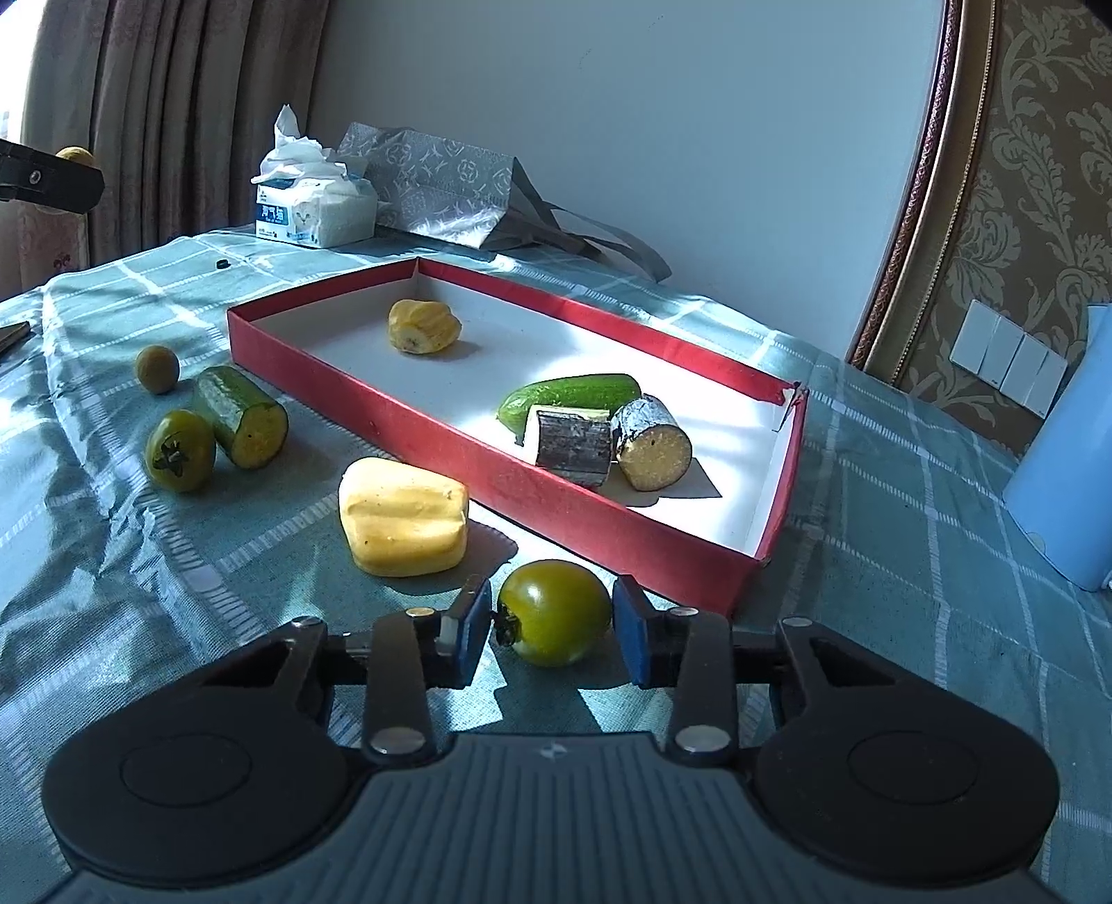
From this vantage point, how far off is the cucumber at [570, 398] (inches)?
~9.7 inches
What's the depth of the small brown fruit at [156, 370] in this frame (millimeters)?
~225 millimeters
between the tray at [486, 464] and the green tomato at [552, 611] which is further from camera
The tray
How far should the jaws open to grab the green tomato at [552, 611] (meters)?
~0.034 meters
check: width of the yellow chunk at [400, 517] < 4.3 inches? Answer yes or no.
Yes
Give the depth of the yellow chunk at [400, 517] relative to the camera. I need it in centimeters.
~17.6 centimeters
